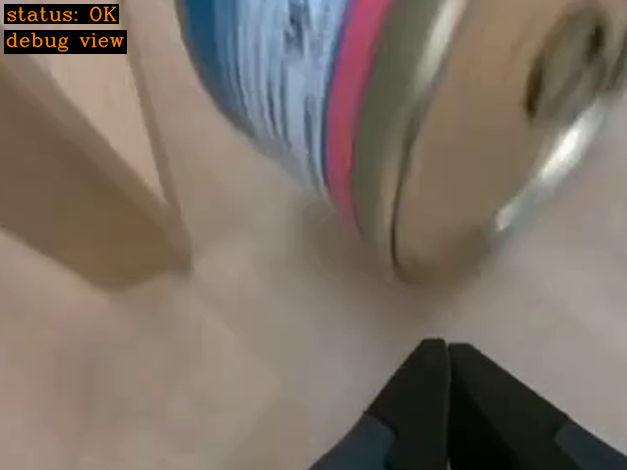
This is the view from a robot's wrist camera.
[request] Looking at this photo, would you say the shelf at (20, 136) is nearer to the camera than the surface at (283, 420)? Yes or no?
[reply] Yes.
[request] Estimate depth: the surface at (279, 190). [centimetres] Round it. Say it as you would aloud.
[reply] Thirteen centimetres.
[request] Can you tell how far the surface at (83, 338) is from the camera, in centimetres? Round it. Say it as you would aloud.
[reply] Thirteen centimetres.
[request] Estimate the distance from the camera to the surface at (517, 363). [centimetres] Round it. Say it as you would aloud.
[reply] Eleven centimetres.
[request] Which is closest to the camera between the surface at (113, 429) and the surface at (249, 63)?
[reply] The surface at (249, 63).
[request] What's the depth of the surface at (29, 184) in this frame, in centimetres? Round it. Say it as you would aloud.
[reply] Nine centimetres.
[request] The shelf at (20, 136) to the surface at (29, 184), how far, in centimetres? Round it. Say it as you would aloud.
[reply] One centimetre.
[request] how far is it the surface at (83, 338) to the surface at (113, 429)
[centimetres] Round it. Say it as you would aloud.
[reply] Two centimetres.
